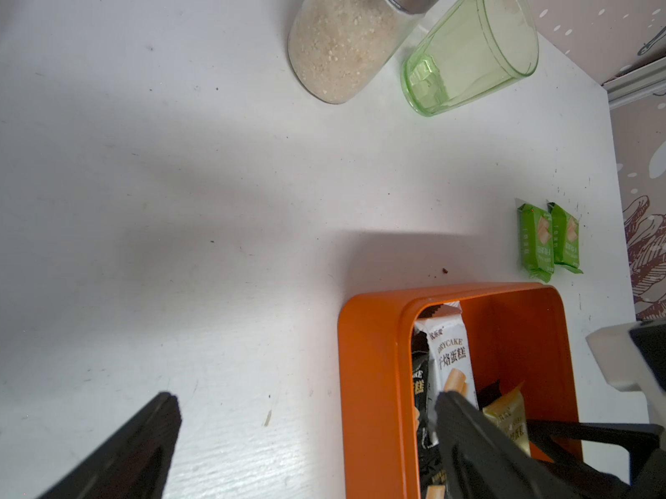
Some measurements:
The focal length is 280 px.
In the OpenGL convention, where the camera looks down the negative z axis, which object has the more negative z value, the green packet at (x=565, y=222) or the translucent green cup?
The green packet.
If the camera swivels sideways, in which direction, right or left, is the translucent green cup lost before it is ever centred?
Left.
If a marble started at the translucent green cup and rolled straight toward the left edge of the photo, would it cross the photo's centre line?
Yes.
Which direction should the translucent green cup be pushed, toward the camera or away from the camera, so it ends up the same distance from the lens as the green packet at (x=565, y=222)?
Away from the camera.
